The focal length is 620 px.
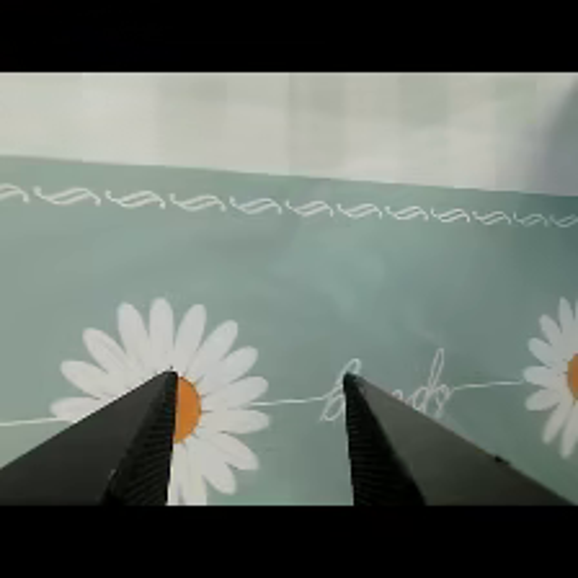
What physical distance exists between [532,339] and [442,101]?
0.579ft

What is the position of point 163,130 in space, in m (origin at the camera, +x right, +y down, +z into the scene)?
(-0.058, -0.092, 0.339)

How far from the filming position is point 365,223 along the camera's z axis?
38.8 centimetres

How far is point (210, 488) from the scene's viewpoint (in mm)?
347

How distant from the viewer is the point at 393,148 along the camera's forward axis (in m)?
0.395

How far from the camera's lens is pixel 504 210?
43.0 centimetres

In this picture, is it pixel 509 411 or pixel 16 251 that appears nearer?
pixel 16 251

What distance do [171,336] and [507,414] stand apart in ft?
0.790

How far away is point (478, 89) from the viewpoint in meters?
0.421

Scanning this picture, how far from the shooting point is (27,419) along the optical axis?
313mm

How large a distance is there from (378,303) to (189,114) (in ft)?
0.527

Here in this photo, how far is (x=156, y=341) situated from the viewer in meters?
0.337

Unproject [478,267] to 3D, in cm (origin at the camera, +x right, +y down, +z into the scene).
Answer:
(14.2, -2.2, 42.1)

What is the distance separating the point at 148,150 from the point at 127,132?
0.55 inches

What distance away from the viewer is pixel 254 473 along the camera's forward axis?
14.07 inches

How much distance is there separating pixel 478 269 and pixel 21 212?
289mm

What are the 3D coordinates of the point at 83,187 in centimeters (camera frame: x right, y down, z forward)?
(-9.7, -5.8, 32.3)

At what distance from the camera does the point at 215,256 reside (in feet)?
1.150
